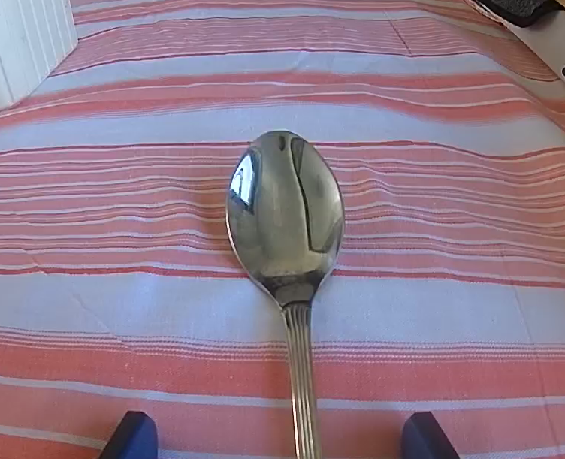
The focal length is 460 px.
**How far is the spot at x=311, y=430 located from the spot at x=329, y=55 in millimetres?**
243

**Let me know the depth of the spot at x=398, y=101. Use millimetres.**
243

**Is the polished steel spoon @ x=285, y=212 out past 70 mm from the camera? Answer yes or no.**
Yes

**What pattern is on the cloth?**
red and white stripes

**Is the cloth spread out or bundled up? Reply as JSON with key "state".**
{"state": "spread out"}

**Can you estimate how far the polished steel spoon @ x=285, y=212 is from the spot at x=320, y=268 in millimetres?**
22

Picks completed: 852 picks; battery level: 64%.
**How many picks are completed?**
852 picks have been completed.

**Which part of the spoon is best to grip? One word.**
Handle

